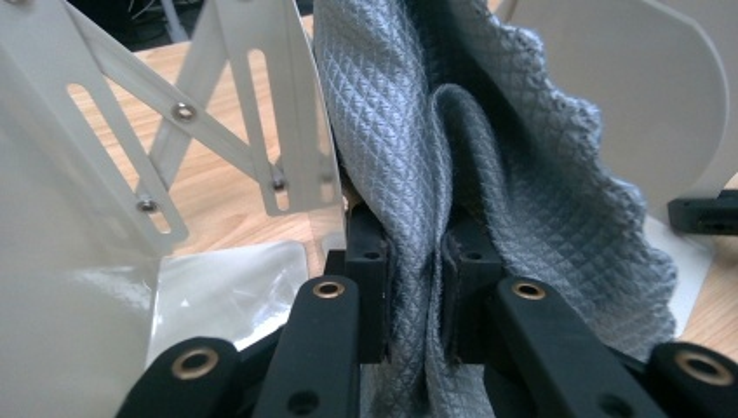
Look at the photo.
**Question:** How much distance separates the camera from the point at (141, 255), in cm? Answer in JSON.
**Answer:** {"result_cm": 20.8}

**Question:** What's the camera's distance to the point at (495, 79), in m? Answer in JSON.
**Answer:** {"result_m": 0.086}

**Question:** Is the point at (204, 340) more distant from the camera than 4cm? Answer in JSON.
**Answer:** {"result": true}

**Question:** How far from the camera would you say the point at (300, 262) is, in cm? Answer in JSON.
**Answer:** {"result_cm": 22.8}

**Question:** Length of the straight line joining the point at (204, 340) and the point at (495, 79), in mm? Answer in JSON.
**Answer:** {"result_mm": 80}

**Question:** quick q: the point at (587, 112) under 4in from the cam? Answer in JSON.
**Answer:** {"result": true}

